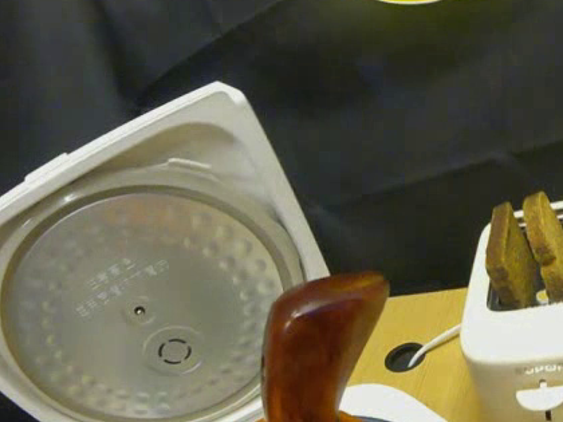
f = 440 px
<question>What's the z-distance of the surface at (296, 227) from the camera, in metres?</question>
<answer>Roughly 0.251 metres from the viewpoint.</answer>
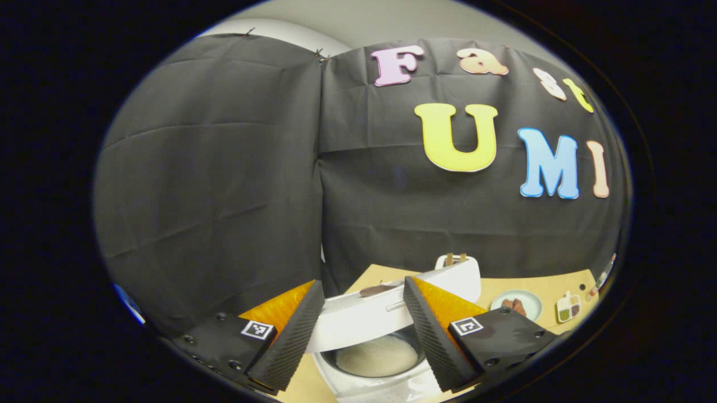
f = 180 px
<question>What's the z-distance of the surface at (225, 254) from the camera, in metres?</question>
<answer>Roughly 0.556 metres from the viewpoint.</answer>
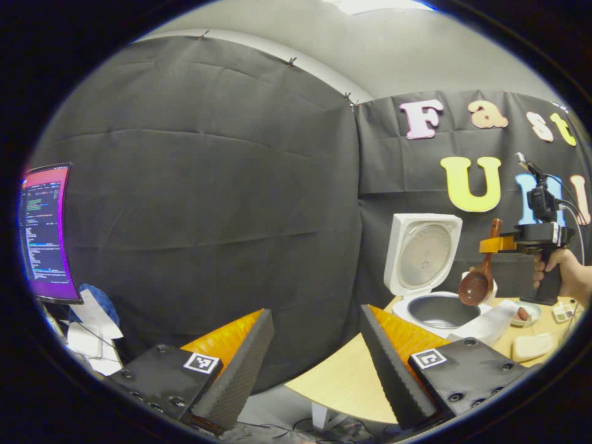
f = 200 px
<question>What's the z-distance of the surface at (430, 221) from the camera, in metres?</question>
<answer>Roughly 0.458 metres from the viewpoint.</answer>
